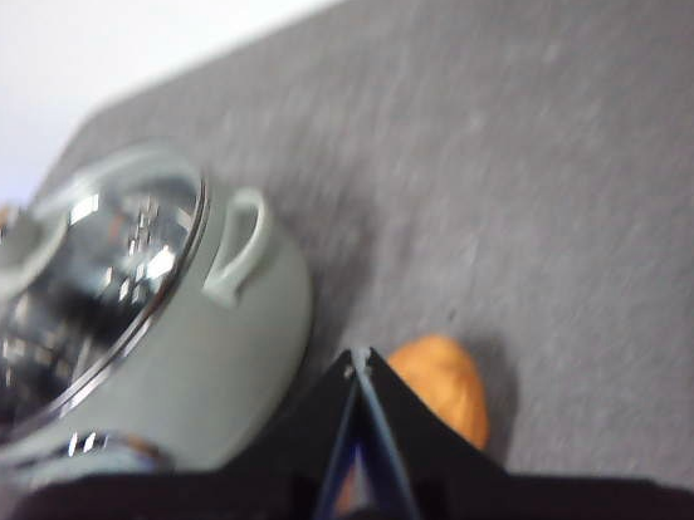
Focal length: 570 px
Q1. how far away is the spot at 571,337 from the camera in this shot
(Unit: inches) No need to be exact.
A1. 13

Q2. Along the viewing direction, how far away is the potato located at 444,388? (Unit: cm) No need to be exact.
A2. 29

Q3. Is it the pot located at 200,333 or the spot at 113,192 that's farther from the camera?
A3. spot at 113,192

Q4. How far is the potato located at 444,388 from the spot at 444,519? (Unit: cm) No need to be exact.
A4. 24

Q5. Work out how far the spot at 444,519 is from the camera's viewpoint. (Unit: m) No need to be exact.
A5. 0.06

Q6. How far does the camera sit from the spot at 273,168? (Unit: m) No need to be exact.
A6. 0.59

